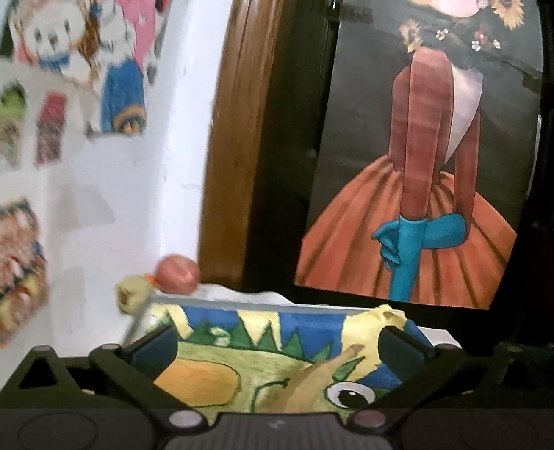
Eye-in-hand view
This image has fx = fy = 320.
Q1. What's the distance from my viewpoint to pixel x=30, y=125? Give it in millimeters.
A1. approx. 179 mm

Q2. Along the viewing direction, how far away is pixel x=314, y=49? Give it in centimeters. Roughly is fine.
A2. approx. 61 cm

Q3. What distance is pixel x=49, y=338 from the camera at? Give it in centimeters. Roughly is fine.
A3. approx. 22 cm

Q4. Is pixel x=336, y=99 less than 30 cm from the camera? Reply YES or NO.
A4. NO

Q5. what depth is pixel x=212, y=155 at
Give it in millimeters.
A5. approx. 466 mm

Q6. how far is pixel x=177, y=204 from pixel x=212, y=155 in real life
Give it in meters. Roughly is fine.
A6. approx. 0.10 m

